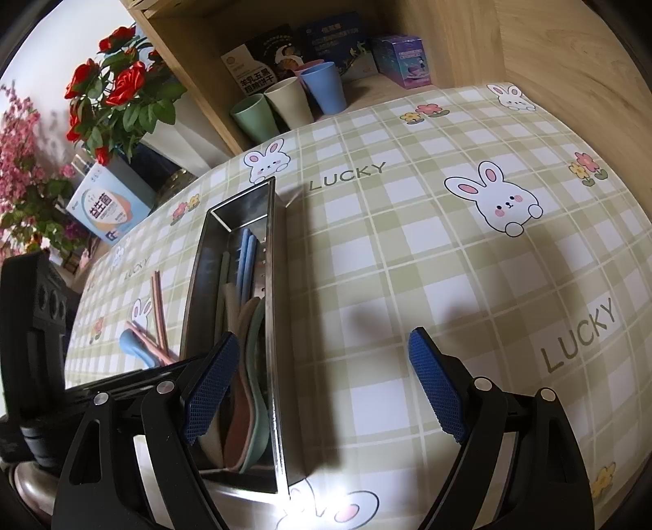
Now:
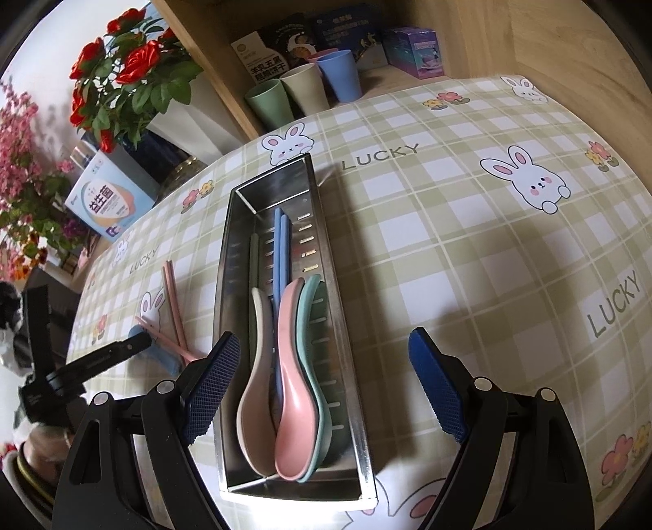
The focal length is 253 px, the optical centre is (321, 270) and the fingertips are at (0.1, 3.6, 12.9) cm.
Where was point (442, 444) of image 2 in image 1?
[363, 459]
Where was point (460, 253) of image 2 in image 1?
[404, 280]
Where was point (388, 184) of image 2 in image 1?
[348, 207]
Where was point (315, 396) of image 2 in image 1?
[254, 402]
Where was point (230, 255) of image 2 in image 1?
[205, 271]
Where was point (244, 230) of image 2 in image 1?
[219, 247]
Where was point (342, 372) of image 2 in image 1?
[269, 385]
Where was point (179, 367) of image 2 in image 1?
[160, 370]
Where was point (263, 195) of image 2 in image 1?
[237, 214]
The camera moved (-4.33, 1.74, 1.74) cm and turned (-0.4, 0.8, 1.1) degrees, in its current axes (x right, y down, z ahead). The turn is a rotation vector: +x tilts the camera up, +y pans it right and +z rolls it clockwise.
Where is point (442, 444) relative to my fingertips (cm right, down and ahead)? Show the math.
Same point in image 1: (363, 459)
Lens distortion: too large to triangulate
Depth by eye ≈ 11.0 cm
Right of the camera ≈ 7.1 cm
Down from the camera ≈ 10.3 cm
Offset = (right, down, depth) − fingertips = (7.1, 10.3, 11.0) − (0.1, 3.6, 12.9) = (7.0, 6.7, -1.9) cm
Is that point where the fingertips would close? no
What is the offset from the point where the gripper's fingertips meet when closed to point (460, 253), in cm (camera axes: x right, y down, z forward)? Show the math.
Same point in image 1: (404, 280)
Lens distortion: too large to triangulate
Depth by eye ≈ 16.7 cm
Right of the camera ≈ 10.3 cm
Down from the camera ≈ -1.3 cm
Offset = (right, down, depth) − fingertips = (10.3, -1.3, 16.7) − (0.1, 3.6, 12.9) = (10.2, -4.9, 3.8) cm
Is that point where the fingertips would close? no
